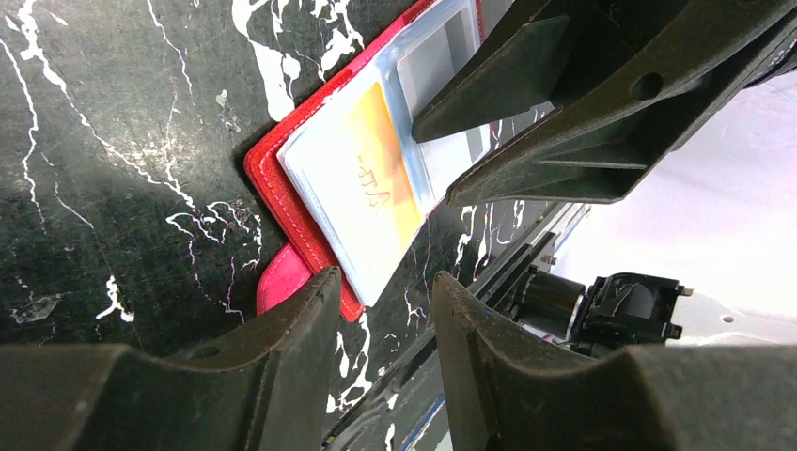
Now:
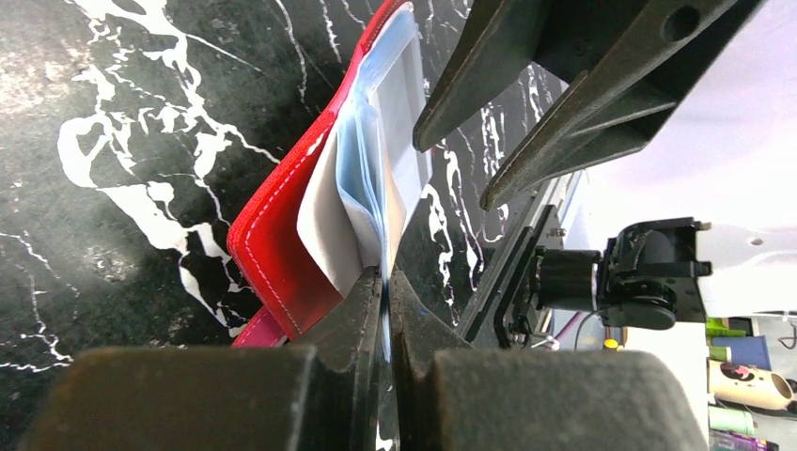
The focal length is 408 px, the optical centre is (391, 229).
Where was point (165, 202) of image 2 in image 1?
[291, 78]
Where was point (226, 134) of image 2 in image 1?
[354, 41]
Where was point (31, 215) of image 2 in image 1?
[195, 37]
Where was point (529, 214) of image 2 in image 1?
[532, 234]
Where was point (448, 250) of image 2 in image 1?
[469, 234]
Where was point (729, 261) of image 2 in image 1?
[699, 331]
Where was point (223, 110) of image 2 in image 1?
[359, 18]
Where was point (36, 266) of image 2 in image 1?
[182, 85]
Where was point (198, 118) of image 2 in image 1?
[339, 15]
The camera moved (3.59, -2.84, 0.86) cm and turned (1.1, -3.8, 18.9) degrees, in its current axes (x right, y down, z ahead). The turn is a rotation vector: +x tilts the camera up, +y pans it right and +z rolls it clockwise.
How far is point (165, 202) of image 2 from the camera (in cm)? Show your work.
In image 1: (291, 78)
Lens distortion: small
With the camera's turn undone = (291, 78) rotated by (-1.1, 3.8, -18.9) degrees = (278, 124)
Parallax in x = 278 − 165 = 113 px
Pixels from centre = 278 − 391 = -113 px
Depth = (focal length × move right − pixels from centre × move ahead) ÷ parallax = (408 × 3.59 − (-113) × 0.86) ÷ 113 = (1464.72 − (-97.18)) ÷ 113 = 1561.9 ÷ 113 = 13.8 cm
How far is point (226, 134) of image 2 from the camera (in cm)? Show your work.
In image 1: (354, 41)
Lens distortion: small
With the camera's turn undone = (354, 41) rotated by (-1.1, 3.8, -18.9) degrees = (324, 69)
Parallax in x = 324 − 226 = 98 px
Pixels from centre = 324 − 391 = -67 px
Depth = (focal length × move right − pixels from centre × move ahead) ÷ parallax = (408 × 3.59 − (-67) × 0.86) ÷ 98 = (1464.72 − (-57.62)) ÷ 98 = 1522.34 ÷ 98 = 15.5 cm
